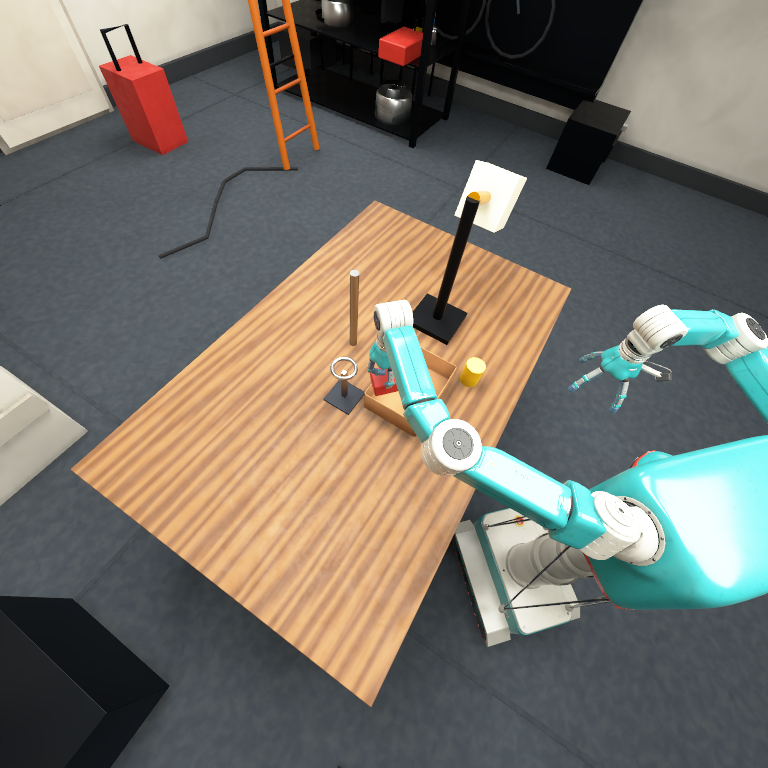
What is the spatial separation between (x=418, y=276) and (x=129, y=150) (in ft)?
11.112

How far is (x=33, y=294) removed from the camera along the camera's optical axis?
94.33 inches

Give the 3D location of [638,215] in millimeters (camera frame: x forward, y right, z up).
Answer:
(3434, 2351, 1556)

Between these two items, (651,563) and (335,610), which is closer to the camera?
(651,563)

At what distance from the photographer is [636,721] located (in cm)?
152.7

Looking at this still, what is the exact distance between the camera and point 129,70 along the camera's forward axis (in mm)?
2914

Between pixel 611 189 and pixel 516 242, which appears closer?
pixel 516 242

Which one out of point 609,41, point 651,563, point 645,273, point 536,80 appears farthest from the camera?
point 536,80

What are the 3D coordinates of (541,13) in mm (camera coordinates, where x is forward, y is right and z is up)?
(3313, 1404, 3302)

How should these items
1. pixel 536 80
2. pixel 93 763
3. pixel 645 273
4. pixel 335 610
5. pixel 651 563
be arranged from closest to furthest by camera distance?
pixel 651 563 → pixel 335 610 → pixel 93 763 → pixel 645 273 → pixel 536 80

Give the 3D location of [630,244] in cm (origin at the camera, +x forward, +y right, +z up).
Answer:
(319.5, 211.9, 119.9)

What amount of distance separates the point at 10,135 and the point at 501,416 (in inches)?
175.68

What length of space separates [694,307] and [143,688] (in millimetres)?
3949

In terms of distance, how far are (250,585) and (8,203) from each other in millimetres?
3658

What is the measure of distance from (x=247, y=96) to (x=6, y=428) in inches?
160.29

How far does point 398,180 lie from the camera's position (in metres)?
3.406

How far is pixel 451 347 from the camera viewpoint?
137.4cm

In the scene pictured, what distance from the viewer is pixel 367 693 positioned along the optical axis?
841 millimetres

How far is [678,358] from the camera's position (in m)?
2.568

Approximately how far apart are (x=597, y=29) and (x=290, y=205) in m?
3.055

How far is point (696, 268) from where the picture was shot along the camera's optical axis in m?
3.099

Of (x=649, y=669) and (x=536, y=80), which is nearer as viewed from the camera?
(x=649, y=669)

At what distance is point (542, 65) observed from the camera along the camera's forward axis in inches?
140.18
